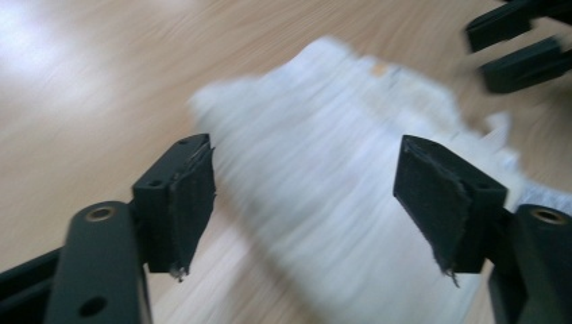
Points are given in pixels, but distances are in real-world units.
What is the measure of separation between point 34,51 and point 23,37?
2.4 centimetres

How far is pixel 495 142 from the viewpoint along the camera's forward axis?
0.198m

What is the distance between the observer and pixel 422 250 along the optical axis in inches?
6.15

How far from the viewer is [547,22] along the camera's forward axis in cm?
27.8

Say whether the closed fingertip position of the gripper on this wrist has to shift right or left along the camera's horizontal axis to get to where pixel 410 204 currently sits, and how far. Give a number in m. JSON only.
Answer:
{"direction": "right", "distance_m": 0.037}

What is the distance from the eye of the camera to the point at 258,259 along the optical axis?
151 millimetres

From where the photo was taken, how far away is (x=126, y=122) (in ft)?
0.640

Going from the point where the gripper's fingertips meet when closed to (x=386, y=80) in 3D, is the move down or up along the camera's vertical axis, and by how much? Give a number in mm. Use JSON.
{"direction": "up", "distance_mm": 58}

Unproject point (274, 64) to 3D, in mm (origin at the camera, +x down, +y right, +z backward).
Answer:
(-77, -9, -231)

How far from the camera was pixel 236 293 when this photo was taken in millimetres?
142

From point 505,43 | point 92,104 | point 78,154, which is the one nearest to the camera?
point 78,154

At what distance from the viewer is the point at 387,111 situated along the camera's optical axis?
0.205 metres

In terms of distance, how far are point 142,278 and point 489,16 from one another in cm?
26.2

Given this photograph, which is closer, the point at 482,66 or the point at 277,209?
the point at 277,209

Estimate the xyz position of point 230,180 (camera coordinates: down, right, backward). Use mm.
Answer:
(11, -33, -173)

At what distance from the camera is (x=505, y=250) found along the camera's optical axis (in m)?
0.068

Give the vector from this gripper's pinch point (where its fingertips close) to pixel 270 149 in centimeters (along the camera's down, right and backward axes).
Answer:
(-0.3, -1.4, -6.9)

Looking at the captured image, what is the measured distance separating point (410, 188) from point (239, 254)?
0.094 m

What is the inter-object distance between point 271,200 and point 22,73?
0.214 metres

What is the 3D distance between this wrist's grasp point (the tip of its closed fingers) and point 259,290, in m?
0.078

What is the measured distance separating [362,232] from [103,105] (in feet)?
0.624

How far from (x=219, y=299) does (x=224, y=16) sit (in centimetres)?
23.3

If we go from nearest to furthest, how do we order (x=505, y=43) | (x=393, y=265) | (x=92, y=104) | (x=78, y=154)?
(x=393, y=265)
(x=78, y=154)
(x=92, y=104)
(x=505, y=43)

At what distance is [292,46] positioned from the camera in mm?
243

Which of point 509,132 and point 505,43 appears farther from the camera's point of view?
point 505,43

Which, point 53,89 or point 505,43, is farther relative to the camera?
point 505,43

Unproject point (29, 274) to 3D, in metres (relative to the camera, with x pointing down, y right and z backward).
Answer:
(0.024, -0.055, -0.062)
